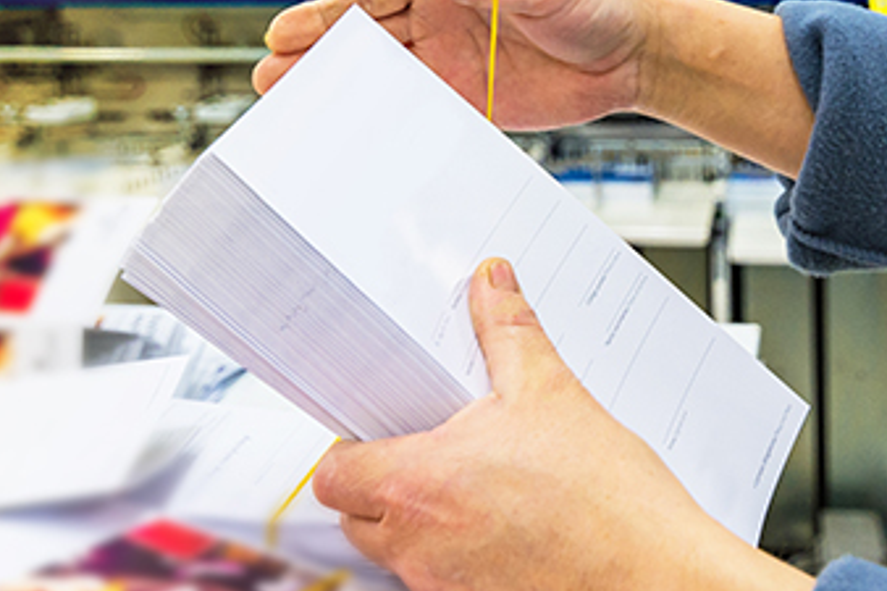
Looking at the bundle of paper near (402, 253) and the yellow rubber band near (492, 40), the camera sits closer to the bundle of paper.
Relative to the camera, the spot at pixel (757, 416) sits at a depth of 561 mm.
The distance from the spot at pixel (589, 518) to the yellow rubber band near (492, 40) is 225 mm.
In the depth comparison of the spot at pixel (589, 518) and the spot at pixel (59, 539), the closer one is the spot at pixel (59, 539).
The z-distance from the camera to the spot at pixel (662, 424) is 530 mm.
